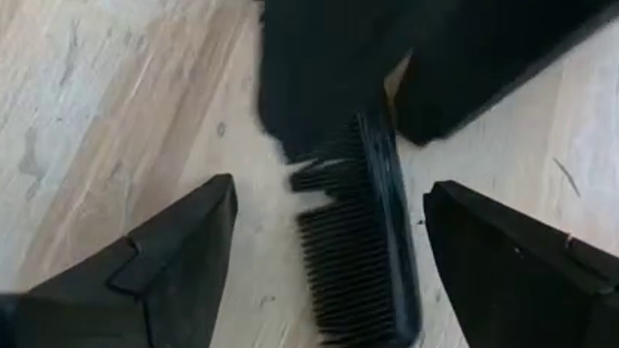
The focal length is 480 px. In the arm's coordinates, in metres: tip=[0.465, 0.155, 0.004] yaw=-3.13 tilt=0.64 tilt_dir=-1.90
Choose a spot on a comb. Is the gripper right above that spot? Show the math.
Comb: pixel (359, 238)
Going straight down, the gripper lands at: (321, 196)
Offset right in the image ≈ 0.009 m
Offset up in the image ≈ -0.009 m
Image right, in the arm's axes = (cos(yaw), sin(yaw)) = (cos(-3.13), sin(-3.13)) = (-1.000, -0.012)
Image up, in the arm's axes = (-sin(yaw), cos(yaw)) = (0.012, -1.000)
Move = offset right × image right + offset up × image up = 0.009 × (-1.000, -0.012) + (-0.009) × (0.012, -1.000) = (-0.009, 0.009) m
New position = tip + move = (0.465, 0.155) + (-0.009, 0.009) = (0.456, 0.164) m
Length of the move = √((-0.009)² + 0.009²) = 0.013 m
Lined up (within 0.02 m)? 0.013 < 0.02, so yes
